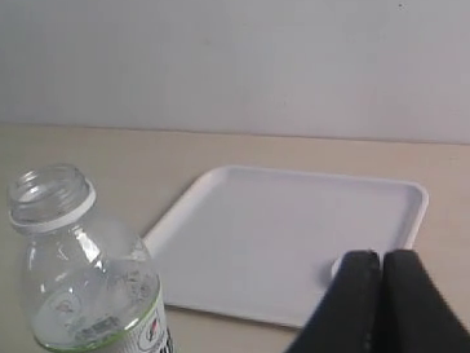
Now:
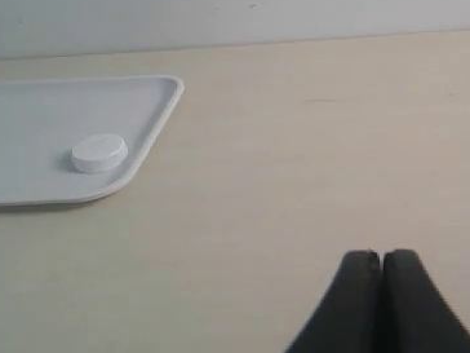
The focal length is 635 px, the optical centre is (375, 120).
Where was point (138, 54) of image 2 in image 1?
[384, 146]
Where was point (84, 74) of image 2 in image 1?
[337, 165]
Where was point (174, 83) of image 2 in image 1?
[419, 193]
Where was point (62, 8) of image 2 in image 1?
[323, 100]
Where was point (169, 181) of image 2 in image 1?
hidden
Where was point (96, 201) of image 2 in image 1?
hidden
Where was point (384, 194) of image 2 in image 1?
out of view
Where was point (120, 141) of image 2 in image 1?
hidden
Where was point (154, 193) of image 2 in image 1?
hidden
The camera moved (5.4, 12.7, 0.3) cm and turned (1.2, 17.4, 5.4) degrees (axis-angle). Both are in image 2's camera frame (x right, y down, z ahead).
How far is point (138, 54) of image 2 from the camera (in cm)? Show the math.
Match in image 1: (384, 146)
Lens distortion: small
Corrected for the turn = (384, 146) rotated by (-1.2, -17.4, -5.4) degrees = (189, 169)
Shift in y = 169 - 54 = 115 px
Pixels from centre = 169 - 120 = 49 px
Depth = (focal length × move down - pixels from centre × move ahead) / shift = (635 × 12.7 - 49 × 0.3) / 115 = (8064.5 - 14.7) / 115 = 8049.8 / 115 = 70.0 cm
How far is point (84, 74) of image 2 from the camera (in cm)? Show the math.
Match in image 1: (337, 165)
Lens distortion: small
Corrected for the turn = (337, 165) rotated by (-1.2, -17.4, -5.4) degrees = (139, 195)
Shift in y = 195 - 74 = 121 px
Pixels from centre = 195 - 120 = 75 px
Depth = (focal length × move down - pixels from centre × move ahead) / shift = (635 × 12.7 - 75 × 0.3) / 121 = (8064.5 - 22.5) / 121 = 8042 / 121 = 66.5 cm
